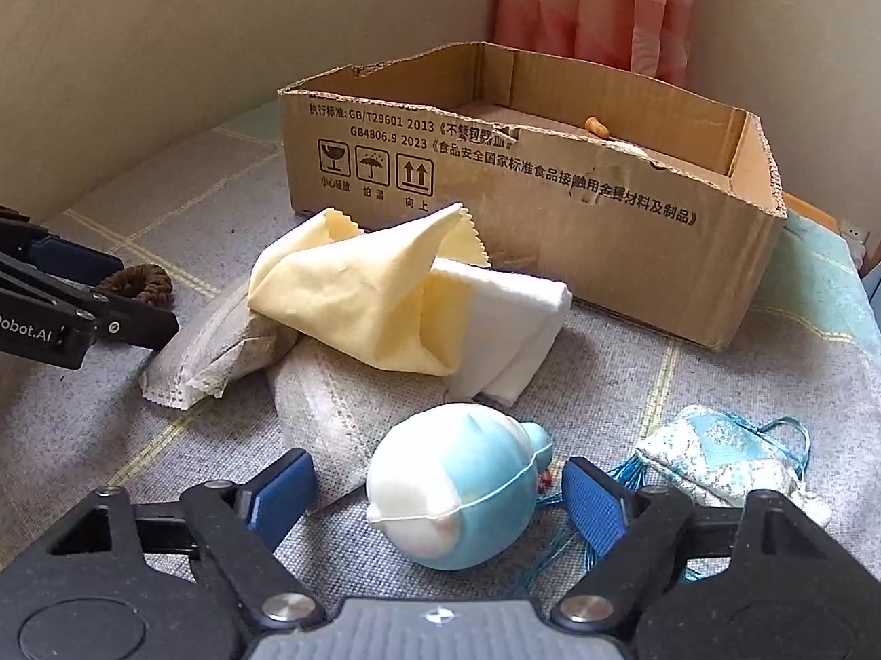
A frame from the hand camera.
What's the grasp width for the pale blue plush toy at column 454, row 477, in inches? 1.6in.
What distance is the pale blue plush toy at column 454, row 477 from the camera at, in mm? 109mm.
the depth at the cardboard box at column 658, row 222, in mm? 187mm.
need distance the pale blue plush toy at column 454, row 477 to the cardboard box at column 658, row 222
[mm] 139mm.
